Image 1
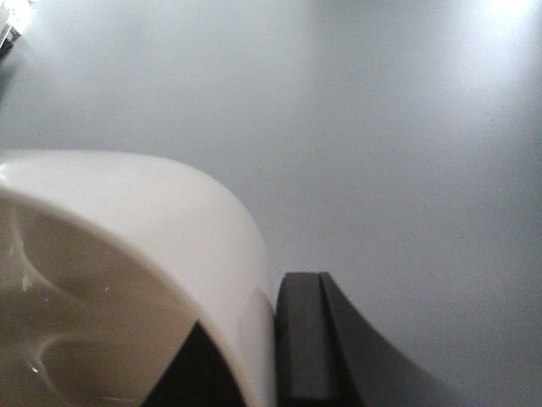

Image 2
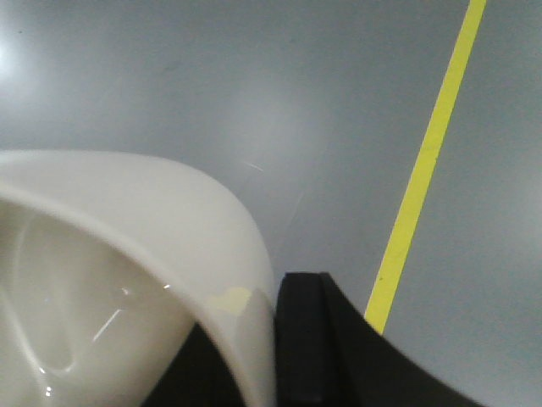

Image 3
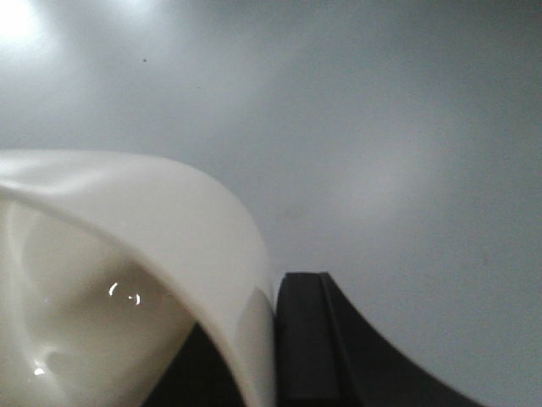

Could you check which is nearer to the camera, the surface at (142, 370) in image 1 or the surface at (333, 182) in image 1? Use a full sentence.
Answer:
Checking the surface at (142, 370) in image 1 against the surface at (333, 182) in image 1, the one with less depth is the surface at (142, 370) in image 1.
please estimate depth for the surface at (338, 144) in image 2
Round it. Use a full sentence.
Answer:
Measured from the camera, the surface at (338, 144) in image 2 is 133 cm away.
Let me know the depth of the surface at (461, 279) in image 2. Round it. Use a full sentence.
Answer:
Measured from the camera, the surface at (461, 279) in image 2 is 109 cm away.
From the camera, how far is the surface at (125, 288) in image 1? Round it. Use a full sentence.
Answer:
The camera's distance to the surface at (125, 288) in image 1 comes out to 15 cm.
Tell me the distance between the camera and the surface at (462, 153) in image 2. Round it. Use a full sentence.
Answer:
The picture puts the surface at (462, 153) in image 2 at a depth of 126 cm.
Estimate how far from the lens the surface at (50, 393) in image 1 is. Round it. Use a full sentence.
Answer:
The surface at (50, 393) in image 1 appears at a camera distance of 14 cm.
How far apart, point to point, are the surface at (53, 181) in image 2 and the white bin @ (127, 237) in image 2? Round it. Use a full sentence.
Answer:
Between the surface at (53, 181) in image 2 and the white bin @ (127, 237) in image 2, the distance is 2 cm.
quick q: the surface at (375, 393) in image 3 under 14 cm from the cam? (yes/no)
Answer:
Yes
